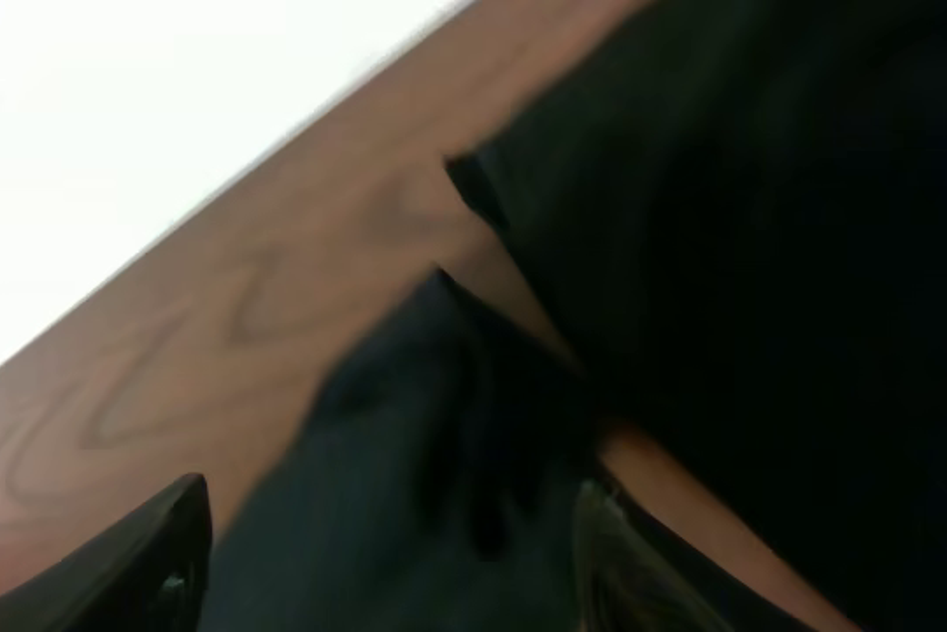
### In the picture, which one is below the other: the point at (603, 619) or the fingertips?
the point at (603, 619)

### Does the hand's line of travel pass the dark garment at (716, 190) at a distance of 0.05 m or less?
no

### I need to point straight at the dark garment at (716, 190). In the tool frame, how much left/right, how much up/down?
0.083 m right, 0.039 m up

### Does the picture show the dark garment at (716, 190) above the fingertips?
yes

